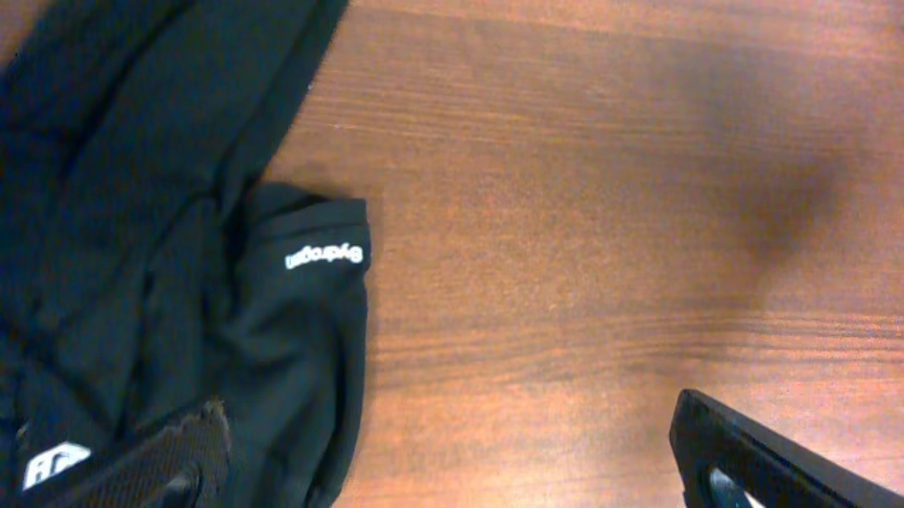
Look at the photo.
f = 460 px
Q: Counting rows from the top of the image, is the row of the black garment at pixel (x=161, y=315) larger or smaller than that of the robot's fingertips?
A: smaller
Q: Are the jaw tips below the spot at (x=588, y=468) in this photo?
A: no
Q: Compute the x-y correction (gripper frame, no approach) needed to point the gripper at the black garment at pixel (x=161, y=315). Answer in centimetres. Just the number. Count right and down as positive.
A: [-15.5, 6.4]
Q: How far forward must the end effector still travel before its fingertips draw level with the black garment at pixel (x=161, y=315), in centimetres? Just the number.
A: 13.3
